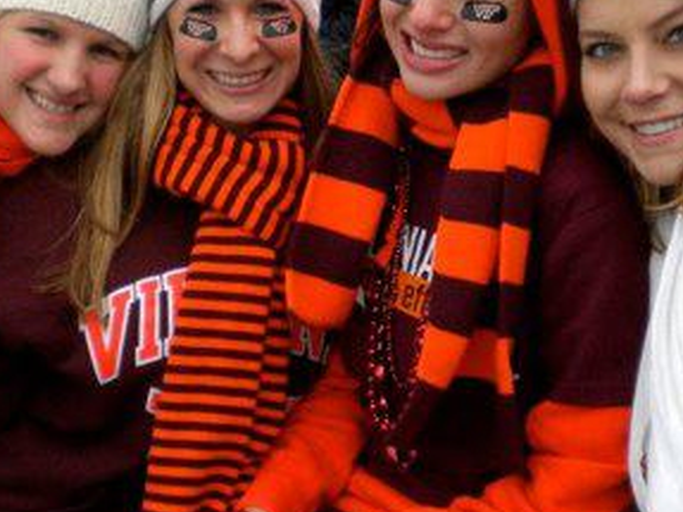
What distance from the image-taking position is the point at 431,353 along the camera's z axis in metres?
1.63

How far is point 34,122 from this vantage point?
199cm

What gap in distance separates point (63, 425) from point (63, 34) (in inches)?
22.1

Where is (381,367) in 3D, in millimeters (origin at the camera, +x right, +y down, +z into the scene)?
(53, 146, 1843)

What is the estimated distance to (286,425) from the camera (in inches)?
77.9

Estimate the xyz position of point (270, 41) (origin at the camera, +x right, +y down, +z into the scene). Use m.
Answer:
(-0.10, -0.30, 1.97)

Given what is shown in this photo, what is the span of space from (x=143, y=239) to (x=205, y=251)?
5.1 inches

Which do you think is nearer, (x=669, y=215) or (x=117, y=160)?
(x=669, y=215)

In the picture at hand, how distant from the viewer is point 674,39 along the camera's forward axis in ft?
4.93

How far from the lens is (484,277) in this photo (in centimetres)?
162

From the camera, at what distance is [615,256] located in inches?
62.5

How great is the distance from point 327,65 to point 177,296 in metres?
0.45

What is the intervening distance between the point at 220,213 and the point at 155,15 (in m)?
0.33

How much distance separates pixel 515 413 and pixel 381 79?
1.57 feet

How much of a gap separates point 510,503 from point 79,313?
2.18 ft

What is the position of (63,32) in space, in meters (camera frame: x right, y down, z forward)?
(-0.40, -0.32, 2.01)

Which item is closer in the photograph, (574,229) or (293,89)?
(574,229)

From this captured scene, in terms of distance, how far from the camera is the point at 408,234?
1.82m

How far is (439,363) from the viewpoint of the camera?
1.63 metres

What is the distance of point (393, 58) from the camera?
1.83m
